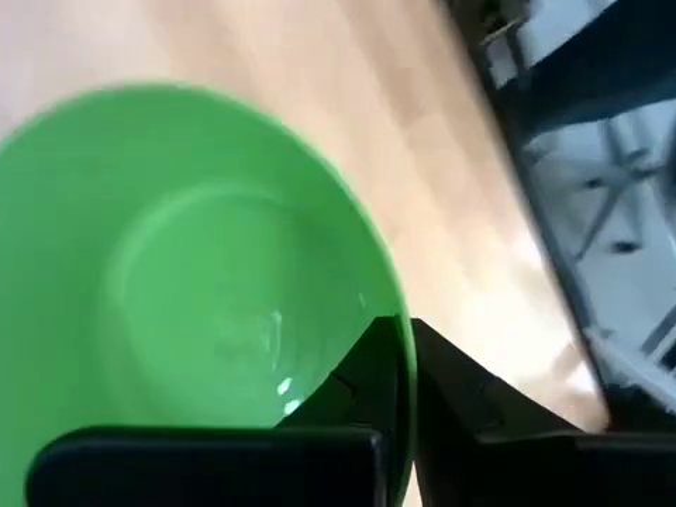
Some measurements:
### What's the z-distance of point column 169, row 220 from the camera?
13.9 centimeters

### how far away is point column 258, row 280 from point column 514, row 180
34.7 centimeters

### please estimate depth for point column 120, row 206
13.1 centimeters

### From where this photo was taken, how far away is point column 278, row 90?
32.3 centimeters

### Point column 482, row 149 to point column 169, row 220, how far?
33.2 centimeters

### What's the depth of point column 482, row 149 in this frame?
40.5 centimeters

### Camera-to-point column 258, row 280 range?
14.0 centimeters

### Distance of point column 514, row 180 from the lens?
42.1 centimeters

